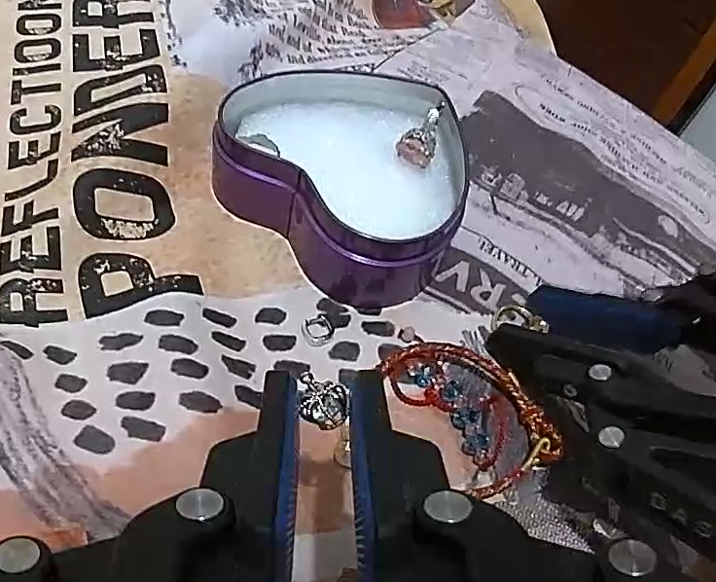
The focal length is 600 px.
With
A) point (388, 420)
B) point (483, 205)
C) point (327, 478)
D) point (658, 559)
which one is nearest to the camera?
point (658, 559)

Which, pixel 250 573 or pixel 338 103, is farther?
pixel 338 103

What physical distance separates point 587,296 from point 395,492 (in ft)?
0.48

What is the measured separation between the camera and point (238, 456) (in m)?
0.09

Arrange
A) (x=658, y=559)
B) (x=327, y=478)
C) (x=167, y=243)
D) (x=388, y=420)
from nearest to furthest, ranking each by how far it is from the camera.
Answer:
(x=658, y=559) → (x=388, y=420) → (x=327, y=478) → (x=167, y=243)

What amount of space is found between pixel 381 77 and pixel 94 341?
0.16 meters

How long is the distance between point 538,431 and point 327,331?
0.08m

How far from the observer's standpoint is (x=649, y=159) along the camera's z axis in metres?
0.31

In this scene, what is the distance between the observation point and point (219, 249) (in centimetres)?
21.0

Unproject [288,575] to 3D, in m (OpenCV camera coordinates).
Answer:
(-0.009, 0.040, 0.076)

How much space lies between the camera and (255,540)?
0.08 m

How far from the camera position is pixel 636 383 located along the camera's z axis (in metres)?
0.16

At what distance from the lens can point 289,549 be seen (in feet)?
0.26

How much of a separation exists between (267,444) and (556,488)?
120 millimetres

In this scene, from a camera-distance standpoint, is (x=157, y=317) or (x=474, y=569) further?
(x=157, y=317)

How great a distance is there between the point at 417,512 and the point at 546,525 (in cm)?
10.9

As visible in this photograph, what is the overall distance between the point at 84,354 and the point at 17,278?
35 mm

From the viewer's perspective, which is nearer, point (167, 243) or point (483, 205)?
point (167, 243)

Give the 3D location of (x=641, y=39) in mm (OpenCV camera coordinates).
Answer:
(959, -813, 1706)

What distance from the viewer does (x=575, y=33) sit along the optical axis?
5.840ft

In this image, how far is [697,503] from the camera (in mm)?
117

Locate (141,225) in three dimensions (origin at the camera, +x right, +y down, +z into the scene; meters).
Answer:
(-0.078, -0.023, 0.205)

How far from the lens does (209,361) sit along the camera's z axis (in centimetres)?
17.2
